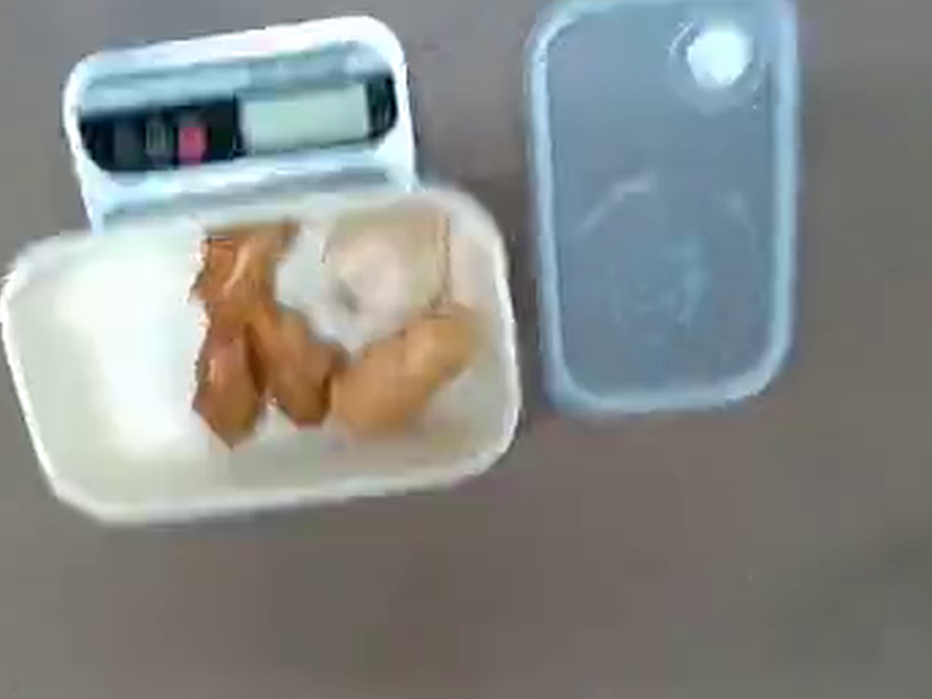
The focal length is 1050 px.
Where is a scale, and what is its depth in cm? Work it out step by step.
Location: (288, 104)
Opposite edges: (69, 143), (407, 98)
Size in the image = √((407 - 69)² + (143 - 98)²) = 341 px
Real size ≈ 14.9 cm
Depth = focal length · real size / size in the image = 1050 · 14.9 / 341 = 45.9 cm
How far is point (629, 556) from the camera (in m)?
0.538
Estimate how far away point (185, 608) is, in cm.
56.5
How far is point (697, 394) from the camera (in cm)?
50.1
